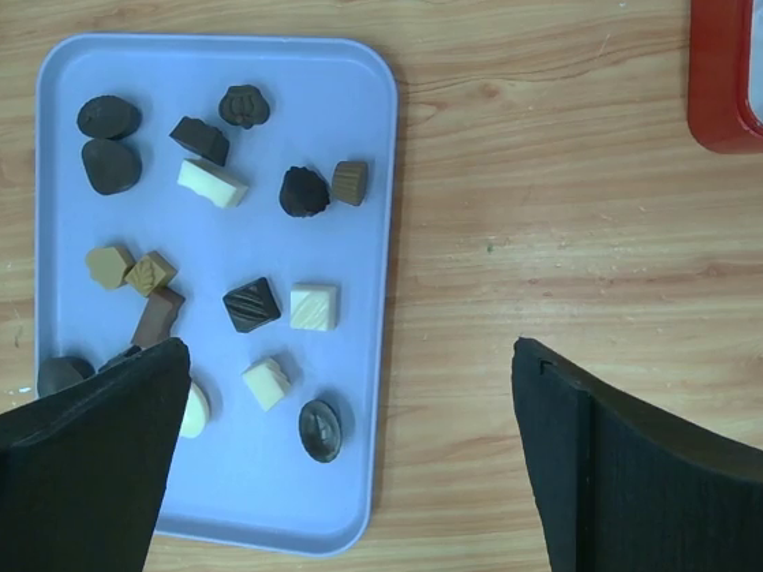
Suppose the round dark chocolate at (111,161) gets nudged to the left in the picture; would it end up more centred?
no
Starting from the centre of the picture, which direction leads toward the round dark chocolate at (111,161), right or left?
left
